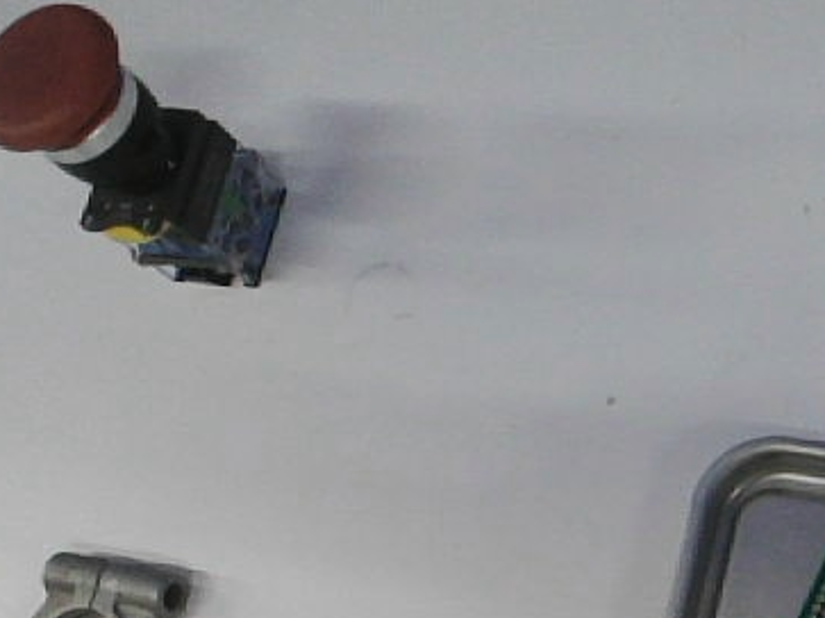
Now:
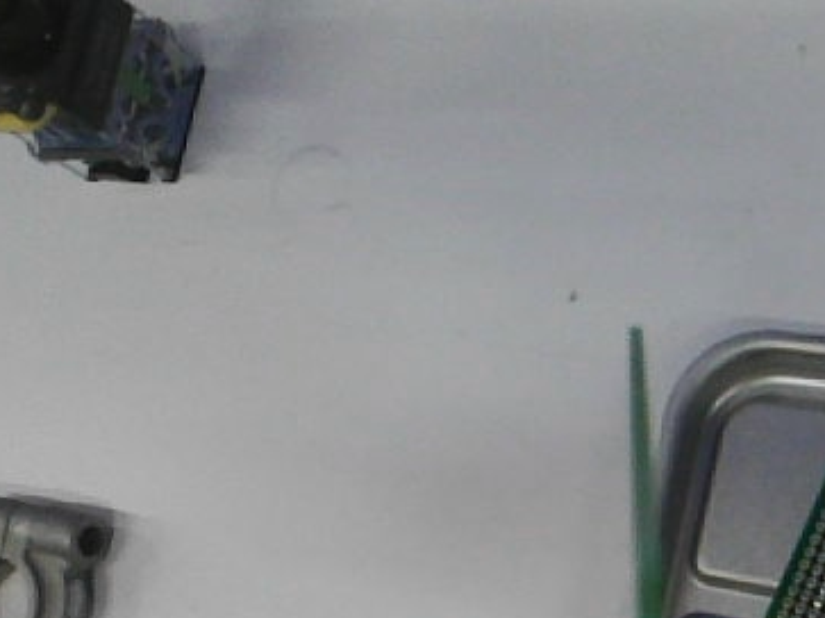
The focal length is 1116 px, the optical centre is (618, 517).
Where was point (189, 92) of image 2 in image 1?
[273, 210]
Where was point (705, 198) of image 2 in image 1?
[723, 325]
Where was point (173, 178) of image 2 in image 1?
[255, 283]
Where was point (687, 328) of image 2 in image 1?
[707, 430]
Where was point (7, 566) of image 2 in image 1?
[93, 617]
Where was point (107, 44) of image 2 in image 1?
[214, 171]
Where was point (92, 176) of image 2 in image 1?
[179, 277]
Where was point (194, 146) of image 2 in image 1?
[274, 257]
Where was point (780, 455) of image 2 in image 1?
[786, 538]
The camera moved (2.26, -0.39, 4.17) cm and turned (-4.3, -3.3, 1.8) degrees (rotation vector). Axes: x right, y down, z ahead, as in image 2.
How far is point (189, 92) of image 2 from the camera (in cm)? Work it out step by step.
Match in image 1: (273, 210)
Lens distortion: small
With the camera's turn undone = (273, 210) rotated by (4.3, 3.3, -1.8) degrees = (324, 134)
Parallax in x = 324 - 189 = 135 px
Pixels from centre = 324 - 618 = -294 px
Depth = (focal length * move right - pixels from centre * move ahead) / parallax = (1116 * 2.26 - (-294) * 4.17) / 135 = (2522.16 - (-1225.98)) / 135 = 3748.14 / 135 = 27.8 cm
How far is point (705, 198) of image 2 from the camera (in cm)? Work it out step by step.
Match in image 1: (723, 325)
Lens distortion: small
With the camera's turn undone = (723, 325) rotated by (4.3, 3.3, -1.8) degrees = (783, 231)
Parallax in x = 783 - 705 = 78 px
Pixels from centre = 783 - 618 = 165 px
Depth = (focal length * move right - pixels from centre * move ahead) / parallax = (1116 * 2.26 - 165 * 4.17) / 78 = (2522.16 - 688.05) / 78 = 1834.11 / 78 = 23.5 cm
